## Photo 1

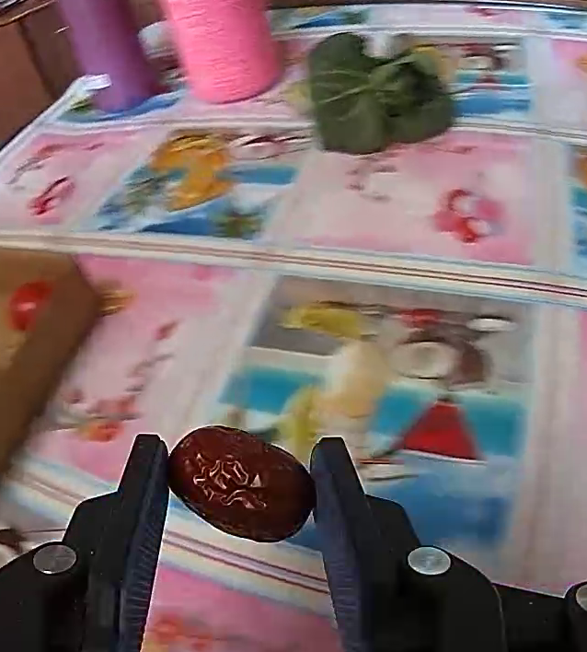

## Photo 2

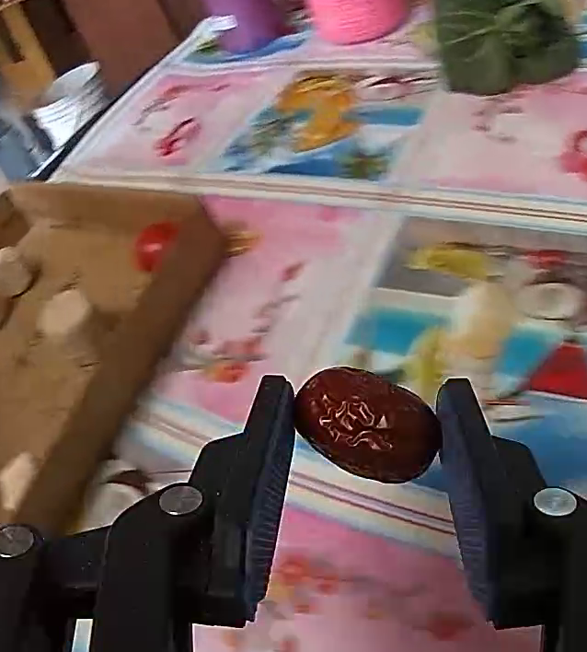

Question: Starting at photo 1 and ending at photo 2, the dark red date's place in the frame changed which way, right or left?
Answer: Right

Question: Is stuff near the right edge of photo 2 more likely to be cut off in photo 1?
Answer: No

